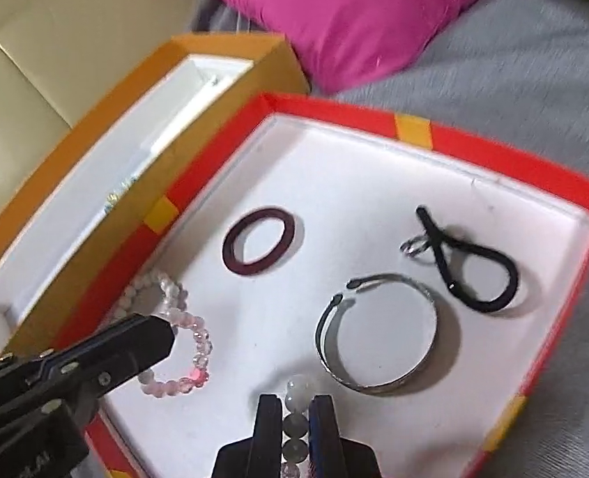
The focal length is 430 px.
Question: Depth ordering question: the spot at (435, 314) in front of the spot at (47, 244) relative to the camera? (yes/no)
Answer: Yes.

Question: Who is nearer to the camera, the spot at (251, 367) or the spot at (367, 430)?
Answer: The spot at (367, 430).

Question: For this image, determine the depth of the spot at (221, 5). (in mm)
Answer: Approximately 482 mm.

